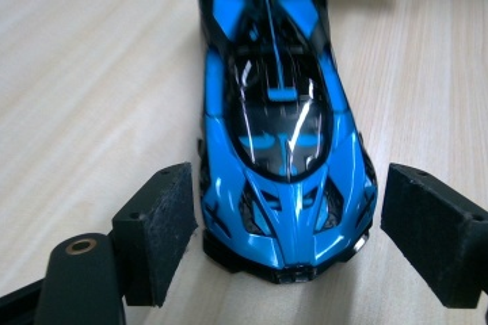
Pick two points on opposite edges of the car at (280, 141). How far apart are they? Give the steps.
Actual size ≈ 6.4 cm
Edges: (201, 141), (362, 141)
Size in pixels = 362 - 201 = 161 px
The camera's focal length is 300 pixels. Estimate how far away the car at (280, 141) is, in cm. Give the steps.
Depth = focal length × actual size / size in pixels = 300 × 6.4 / 161 = 11.9 cm
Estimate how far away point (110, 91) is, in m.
0.153
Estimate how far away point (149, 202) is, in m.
0.070
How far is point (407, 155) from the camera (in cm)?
14.7
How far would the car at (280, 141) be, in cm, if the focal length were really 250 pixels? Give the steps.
Depth = focal length × actual size / size in pixels = 250 × 6.4 / 161 = 9.9 cm
